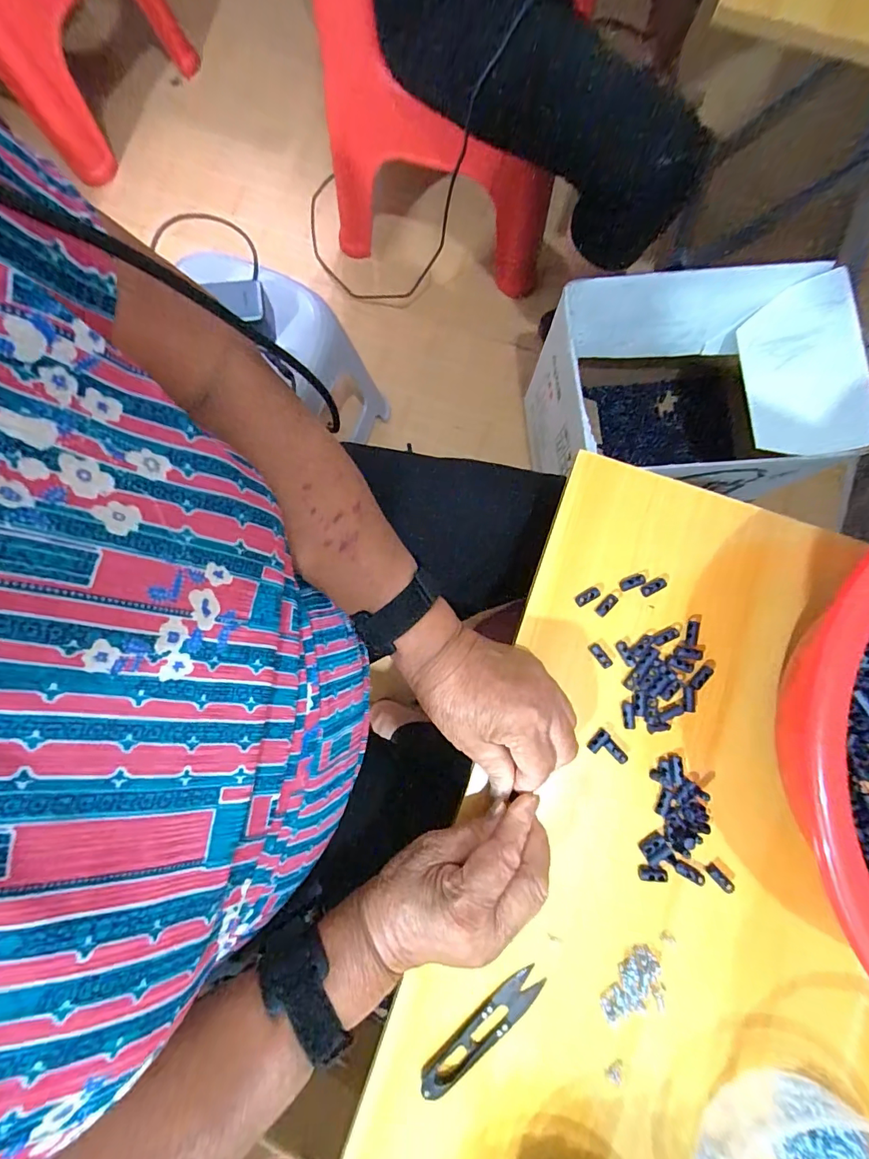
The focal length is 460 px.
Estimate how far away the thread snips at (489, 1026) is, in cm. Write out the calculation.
Edges: (424, 1098), (543, 979)
True span ≈ 11.4 cm
Apparent span = √((543 − 424)² + (1098 − 979)²) = 168 px
Depth = focal length × true span ÷ apparent span = 460 × 11.4 ÷ 168 = 31.2 cm
